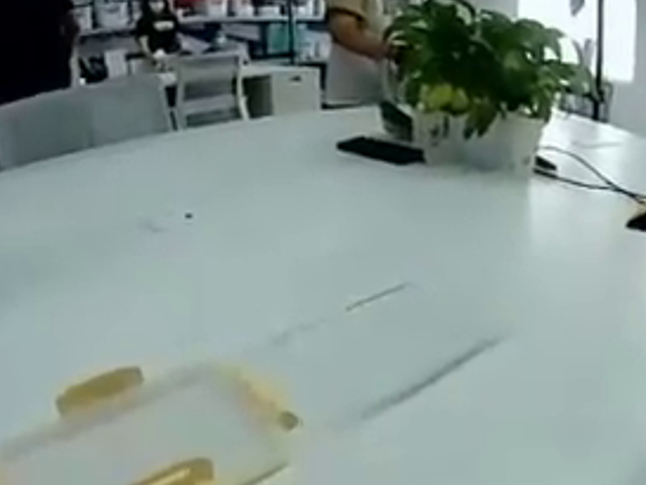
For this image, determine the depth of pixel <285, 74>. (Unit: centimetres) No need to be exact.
Pixel <285, 74> lies at roughly 355 cm from the camera.
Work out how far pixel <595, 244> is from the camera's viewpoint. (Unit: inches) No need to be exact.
From the viewpoint of this photo, pixel <595, 244> is 23 in away.
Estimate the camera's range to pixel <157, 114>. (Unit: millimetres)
The distance from the camera to pixel <157, 114> is 1190 mm.
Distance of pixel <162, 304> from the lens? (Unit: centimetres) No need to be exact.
The camera is separated from pixel <162, 304> by 43 cm.
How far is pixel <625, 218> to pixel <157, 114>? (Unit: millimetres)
A string stretched from pixel <625, 218> to pixel <157, 114> would measure 1055 mm.
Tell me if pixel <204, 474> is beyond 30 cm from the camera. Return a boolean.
False
